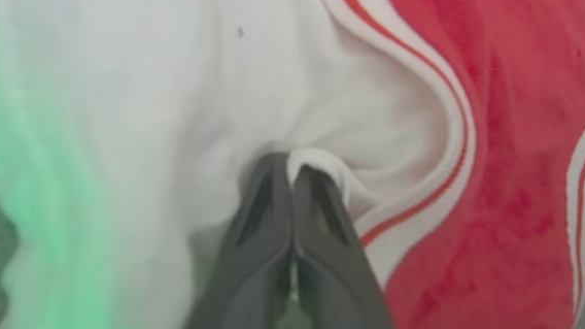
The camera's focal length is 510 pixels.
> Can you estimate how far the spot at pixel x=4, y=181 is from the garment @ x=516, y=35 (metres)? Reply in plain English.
The segment joining the garment @ x=516, y=35 and the spot at pixel x=4, y=181 has a length of 0.140 metres.
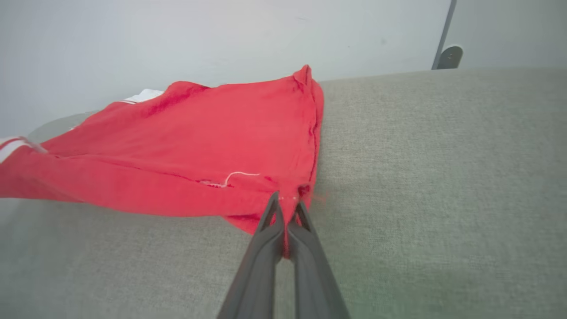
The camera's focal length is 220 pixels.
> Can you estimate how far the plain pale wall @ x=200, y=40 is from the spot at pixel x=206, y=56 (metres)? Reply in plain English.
The segment joining the spot at pixel x=206, y=56 and the plain pale wall @ x=200, y=40 has a length of 0.037 metres.
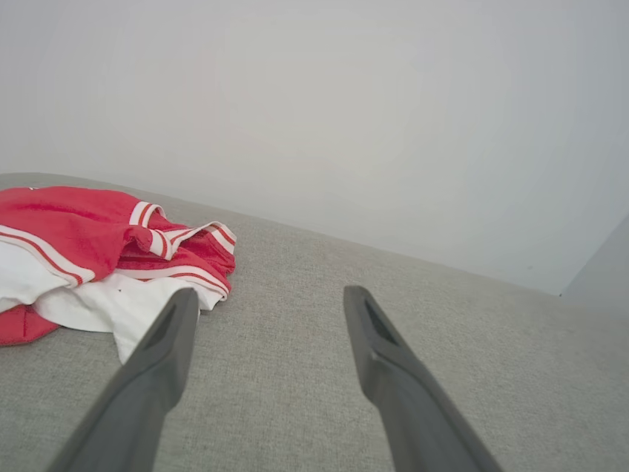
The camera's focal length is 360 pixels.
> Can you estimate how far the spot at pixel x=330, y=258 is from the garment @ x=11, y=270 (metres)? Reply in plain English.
The segment joining the garment @ x=11, y=270 and the spot at pixel x=330, y=258 has a length of 0.294 metres.
